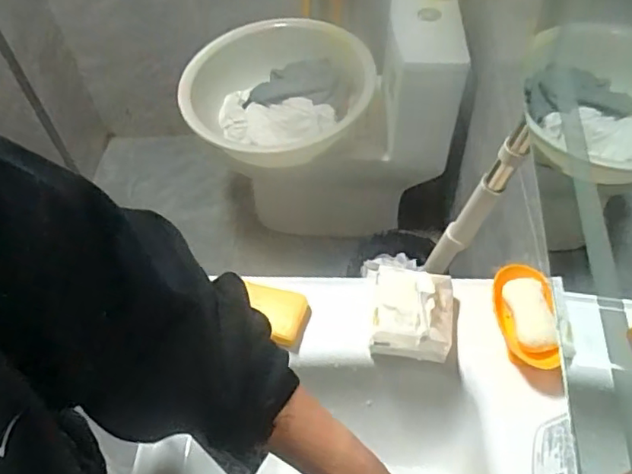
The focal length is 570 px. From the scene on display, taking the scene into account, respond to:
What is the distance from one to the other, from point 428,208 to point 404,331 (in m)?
1.127

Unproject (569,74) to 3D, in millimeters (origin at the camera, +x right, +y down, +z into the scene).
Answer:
(633, -405, 1410)

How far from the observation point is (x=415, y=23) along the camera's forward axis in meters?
1.425

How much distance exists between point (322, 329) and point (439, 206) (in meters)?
1.083

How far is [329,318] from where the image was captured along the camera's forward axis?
0.691 meters

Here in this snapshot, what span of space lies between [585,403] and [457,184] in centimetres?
100.3

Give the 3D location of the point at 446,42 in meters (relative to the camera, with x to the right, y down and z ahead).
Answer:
(0.302, -0.452, 1.314)

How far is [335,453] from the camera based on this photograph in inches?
18.45

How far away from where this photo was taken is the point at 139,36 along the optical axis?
6.125ft

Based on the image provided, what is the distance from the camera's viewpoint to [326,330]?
2.259ft

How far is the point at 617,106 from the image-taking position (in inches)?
50.51

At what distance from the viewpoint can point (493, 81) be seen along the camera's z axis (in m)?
1.320

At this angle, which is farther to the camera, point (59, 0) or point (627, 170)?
point (59, 0)

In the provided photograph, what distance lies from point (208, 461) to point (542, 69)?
3.715 ft

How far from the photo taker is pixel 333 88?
1.377 m

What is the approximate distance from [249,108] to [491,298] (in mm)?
916

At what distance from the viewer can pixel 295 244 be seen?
1.736 m

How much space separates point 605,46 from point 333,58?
667mm

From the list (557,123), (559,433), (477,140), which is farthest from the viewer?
(477,140)

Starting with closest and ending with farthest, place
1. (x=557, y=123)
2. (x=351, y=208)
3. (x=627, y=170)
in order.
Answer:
1. (x=627, y=170)
2. (x=557, y=123)
3. (x=351, y=208)

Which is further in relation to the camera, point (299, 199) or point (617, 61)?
point (299, 199)

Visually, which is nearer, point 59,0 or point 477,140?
point 477,140

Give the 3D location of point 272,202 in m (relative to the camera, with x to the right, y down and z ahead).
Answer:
(-0.130, -0.105, 1.710)
